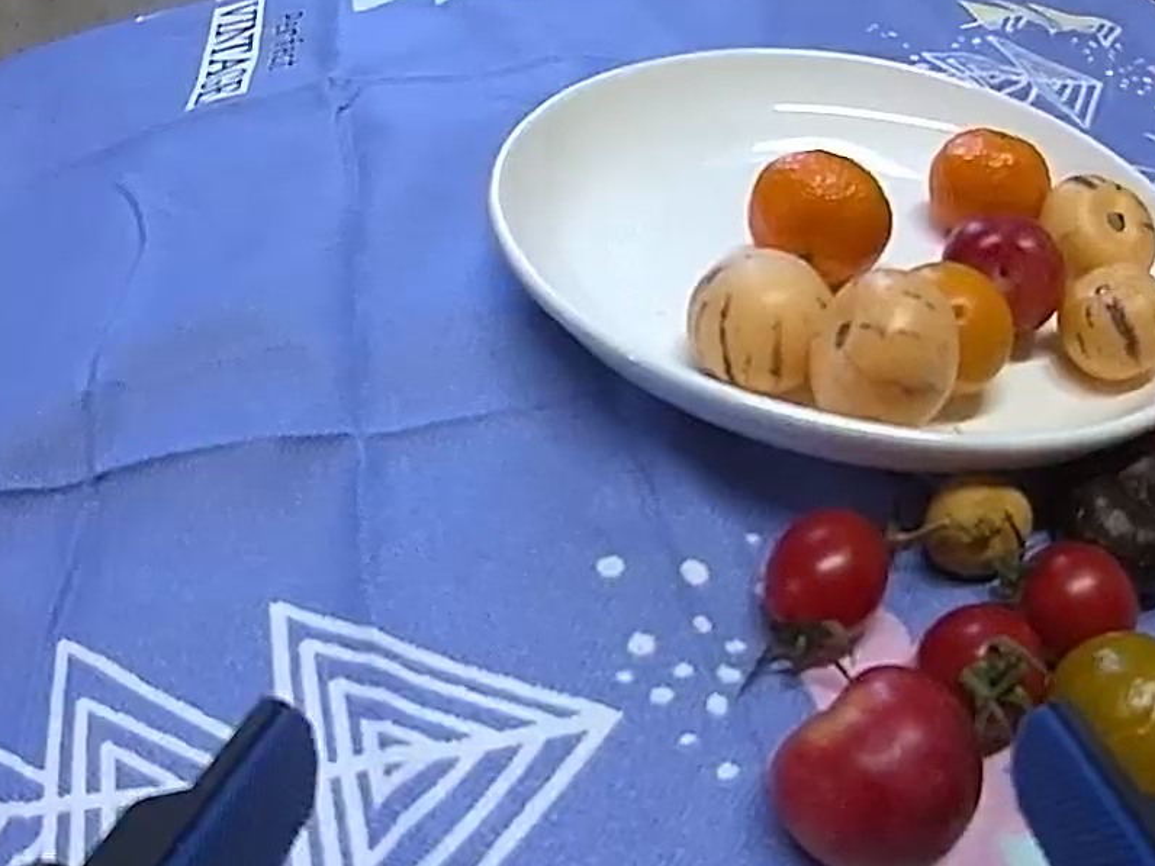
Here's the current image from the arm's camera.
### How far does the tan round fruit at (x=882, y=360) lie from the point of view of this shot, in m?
Its depth is about 0.197 metres.

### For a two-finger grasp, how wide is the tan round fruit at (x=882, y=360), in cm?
3.4 centimetres wide.

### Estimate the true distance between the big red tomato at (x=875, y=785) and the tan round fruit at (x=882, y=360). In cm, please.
It's about 9.5 centimetres.

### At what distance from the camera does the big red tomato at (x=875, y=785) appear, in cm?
Somewhere near 14.7 centimetres.

